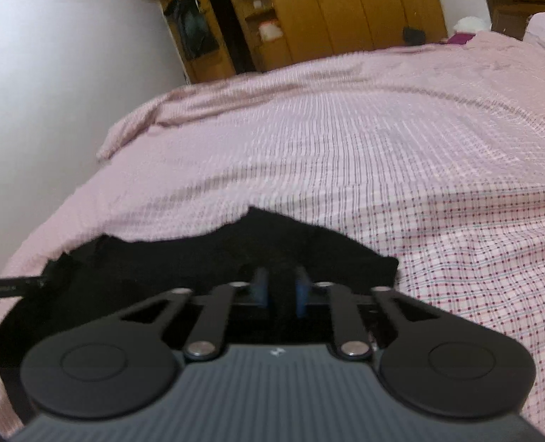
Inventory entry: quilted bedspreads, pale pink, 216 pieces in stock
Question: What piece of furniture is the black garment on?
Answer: Bed

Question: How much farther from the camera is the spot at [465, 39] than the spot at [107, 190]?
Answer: 301mm

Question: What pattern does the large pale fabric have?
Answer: It has a quilted pattern of wavy, stitched lines.

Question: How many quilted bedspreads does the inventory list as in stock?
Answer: 216 pieces

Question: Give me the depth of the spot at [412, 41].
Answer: 1801mm

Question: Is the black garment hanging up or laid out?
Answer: Laid out

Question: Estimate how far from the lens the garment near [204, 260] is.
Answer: 221mm

